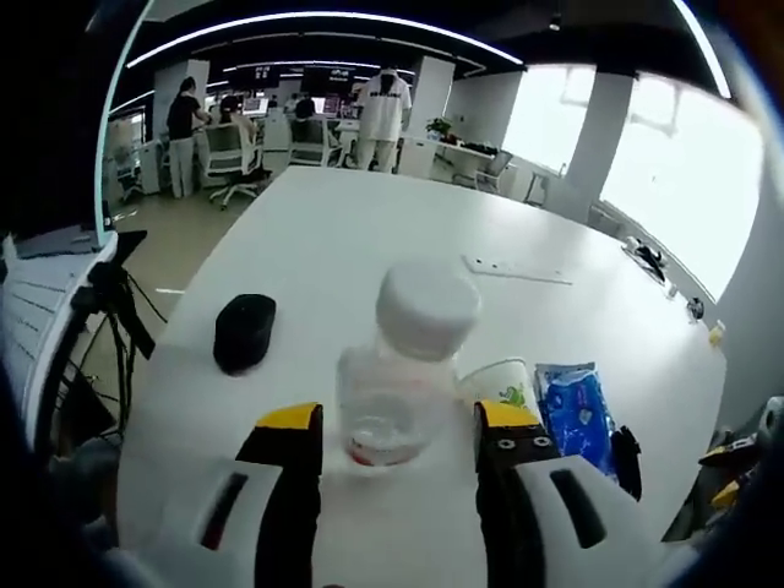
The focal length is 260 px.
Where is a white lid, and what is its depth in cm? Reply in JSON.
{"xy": [429, 305], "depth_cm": 6.9}
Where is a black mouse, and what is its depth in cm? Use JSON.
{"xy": [243, 324], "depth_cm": 21.9}
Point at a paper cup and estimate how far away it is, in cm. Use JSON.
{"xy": [505, 380], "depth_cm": 19.4}
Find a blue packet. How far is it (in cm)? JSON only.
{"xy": [578, 422], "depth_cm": 20.3}
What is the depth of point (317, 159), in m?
2.221
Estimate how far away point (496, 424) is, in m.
0.075
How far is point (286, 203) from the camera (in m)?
0.526
